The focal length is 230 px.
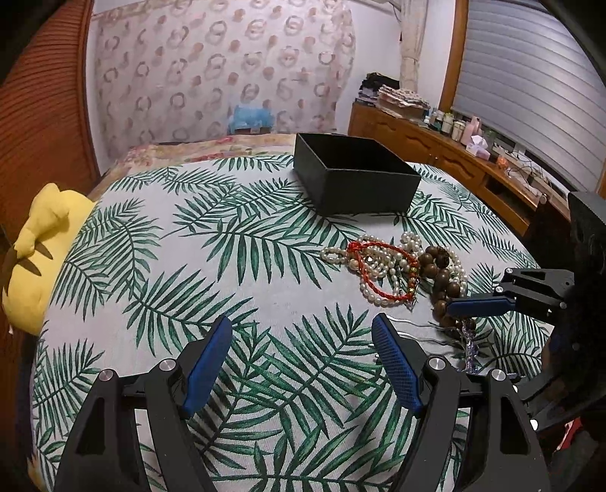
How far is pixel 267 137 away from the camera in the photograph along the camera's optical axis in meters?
1.288

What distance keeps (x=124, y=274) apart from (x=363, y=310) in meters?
0.211

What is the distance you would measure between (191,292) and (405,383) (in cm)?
15.7

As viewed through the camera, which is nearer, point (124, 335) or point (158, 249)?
point (124, 335)

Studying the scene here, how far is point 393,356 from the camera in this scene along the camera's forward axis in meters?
0.087

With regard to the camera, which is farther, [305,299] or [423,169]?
[423,169]

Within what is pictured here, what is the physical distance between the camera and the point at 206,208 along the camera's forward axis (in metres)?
0.242

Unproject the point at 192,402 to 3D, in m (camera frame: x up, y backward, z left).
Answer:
(-0.050, -0.062, 0.038)

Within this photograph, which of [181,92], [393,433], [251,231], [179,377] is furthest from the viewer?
[181,92]

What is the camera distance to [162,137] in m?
1.578

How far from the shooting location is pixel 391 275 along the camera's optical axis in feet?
0.656

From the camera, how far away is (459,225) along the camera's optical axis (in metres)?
0.288

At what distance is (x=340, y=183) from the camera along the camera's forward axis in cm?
22.7

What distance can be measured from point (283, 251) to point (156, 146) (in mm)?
1389

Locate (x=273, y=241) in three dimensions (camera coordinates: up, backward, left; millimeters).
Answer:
(15, -216, 27)

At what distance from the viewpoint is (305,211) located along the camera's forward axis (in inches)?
10.11

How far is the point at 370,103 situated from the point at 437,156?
96.0 cm

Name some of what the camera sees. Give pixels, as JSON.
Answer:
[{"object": "yellow plush toy", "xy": [37, 250]}]
